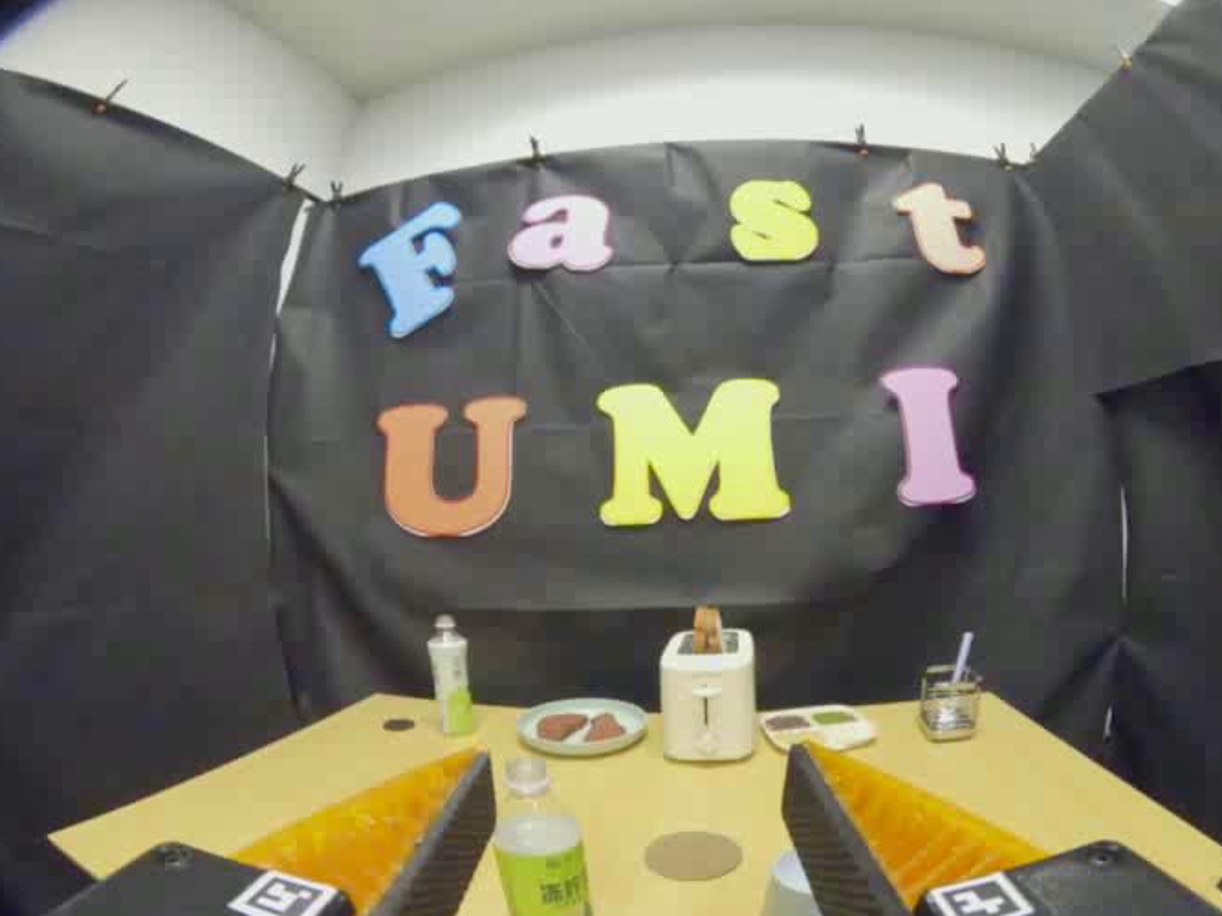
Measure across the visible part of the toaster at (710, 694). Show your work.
Actual span ≈ 11.7 cm
Opposite edges: (660, 697), (753, 693)
Span in pixels = sqrt((753 - 660)^2 + (697 - 693)^2) = 93 px
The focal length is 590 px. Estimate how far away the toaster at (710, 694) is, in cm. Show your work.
Distance from the camera = focal length * actual span / span in pixels = 590 * 11.7 / 93 = 74.2 cm
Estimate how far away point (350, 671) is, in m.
1.061
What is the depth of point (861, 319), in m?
1.032
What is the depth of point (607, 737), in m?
0.779
